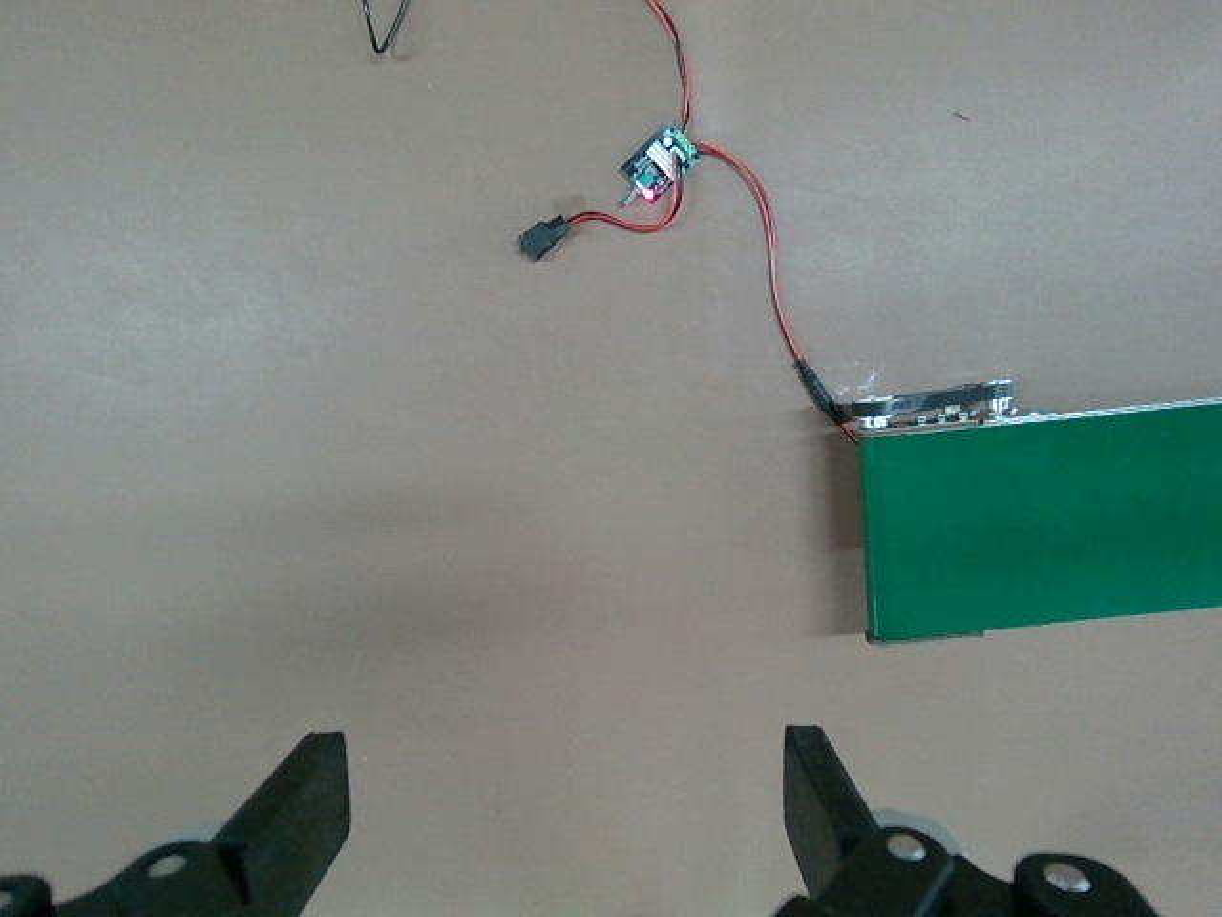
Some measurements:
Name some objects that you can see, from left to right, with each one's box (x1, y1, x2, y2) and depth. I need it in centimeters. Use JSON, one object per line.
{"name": "black wire connector", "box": [519, 216, 569, 262], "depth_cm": 54.8}
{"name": "small circuit board", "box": [621, 122, 699, 206], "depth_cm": 53.8}
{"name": "black wire connector", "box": [794, 359, 850, 426], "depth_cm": 57.2}
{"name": "small circuit board", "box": [848, 380, 1016, 434], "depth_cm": 53.4}
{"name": "green battery pack", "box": [859, 399, 1222, 642], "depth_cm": 51.9}

